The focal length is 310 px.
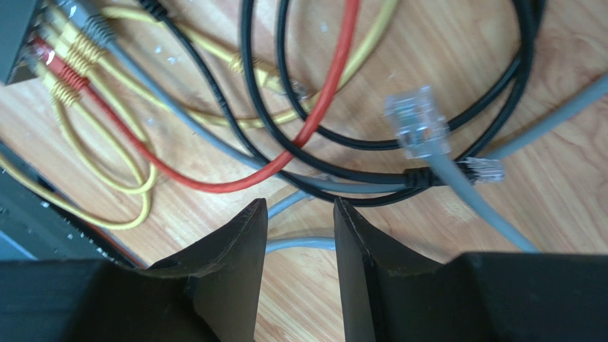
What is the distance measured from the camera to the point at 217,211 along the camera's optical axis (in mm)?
247

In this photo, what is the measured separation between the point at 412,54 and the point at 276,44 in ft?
0.22

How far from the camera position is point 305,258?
0.808 ft

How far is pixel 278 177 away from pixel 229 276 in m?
0.12

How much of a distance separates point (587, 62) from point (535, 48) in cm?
2.1

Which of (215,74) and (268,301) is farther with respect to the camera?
(268,301)

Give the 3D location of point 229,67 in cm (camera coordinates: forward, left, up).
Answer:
(17.8, 4.1, 6.0)

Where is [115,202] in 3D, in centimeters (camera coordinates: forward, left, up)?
(28.4, 17.3, -3.0)

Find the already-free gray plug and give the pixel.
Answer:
(417, 122)

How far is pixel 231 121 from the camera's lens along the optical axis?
0.18m

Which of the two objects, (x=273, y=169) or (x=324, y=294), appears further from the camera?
(x=324, y=294)

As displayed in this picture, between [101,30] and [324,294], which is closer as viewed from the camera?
[101,30]

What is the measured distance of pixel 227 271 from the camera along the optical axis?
0.240 feet

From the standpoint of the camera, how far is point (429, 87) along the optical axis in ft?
0.50

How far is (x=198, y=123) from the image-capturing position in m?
0.20

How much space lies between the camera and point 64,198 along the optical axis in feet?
1.01

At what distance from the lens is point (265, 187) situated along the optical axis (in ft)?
0.72

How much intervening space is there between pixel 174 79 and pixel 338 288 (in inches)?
7.96
